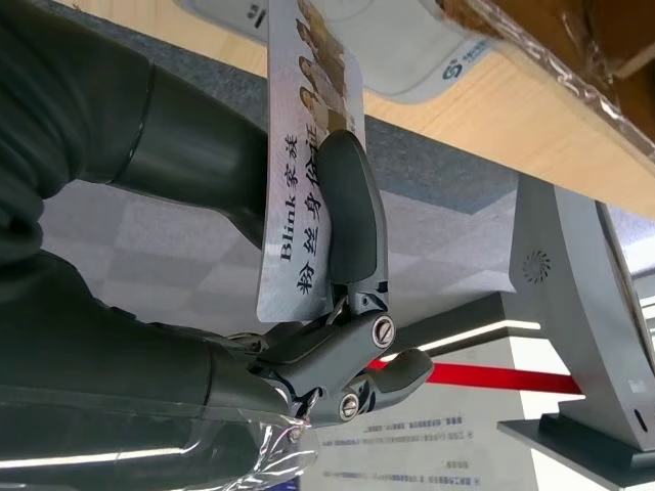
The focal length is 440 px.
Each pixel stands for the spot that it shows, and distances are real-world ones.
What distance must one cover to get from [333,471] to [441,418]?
6.173 ft

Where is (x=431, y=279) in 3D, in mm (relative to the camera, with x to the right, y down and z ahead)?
(699, 230, 2922)

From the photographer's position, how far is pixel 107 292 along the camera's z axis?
283.1 cm

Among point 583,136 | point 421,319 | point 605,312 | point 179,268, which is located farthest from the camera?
point 421,319

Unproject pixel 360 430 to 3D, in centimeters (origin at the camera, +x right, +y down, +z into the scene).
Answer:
(34.7, 190.0, 448.0)

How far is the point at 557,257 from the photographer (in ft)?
3.763

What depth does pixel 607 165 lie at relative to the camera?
313mm

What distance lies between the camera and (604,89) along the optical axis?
0.092 m

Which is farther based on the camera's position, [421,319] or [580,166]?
[421,319]

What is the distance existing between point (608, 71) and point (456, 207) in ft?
6.412

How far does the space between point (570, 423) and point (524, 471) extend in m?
2.106

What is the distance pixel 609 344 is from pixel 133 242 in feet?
6.692

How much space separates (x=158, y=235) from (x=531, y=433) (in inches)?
71.11

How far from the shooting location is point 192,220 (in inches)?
80.19

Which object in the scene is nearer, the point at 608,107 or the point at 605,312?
the point at 608,107

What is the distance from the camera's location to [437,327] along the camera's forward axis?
3758mm

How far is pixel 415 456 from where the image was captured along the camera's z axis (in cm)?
366.5

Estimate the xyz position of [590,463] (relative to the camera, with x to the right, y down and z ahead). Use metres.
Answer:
(0.549, 0.457, 0.879)

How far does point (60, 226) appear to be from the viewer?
6.665 ft

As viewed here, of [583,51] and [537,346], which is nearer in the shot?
[583,51]

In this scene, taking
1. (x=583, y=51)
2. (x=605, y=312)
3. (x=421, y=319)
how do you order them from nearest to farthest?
(x=583, y=51) → (x=605, y=312) → (x=421, y=319)

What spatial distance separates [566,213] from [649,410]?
52.8 centimetres

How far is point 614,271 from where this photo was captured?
120.7 cm
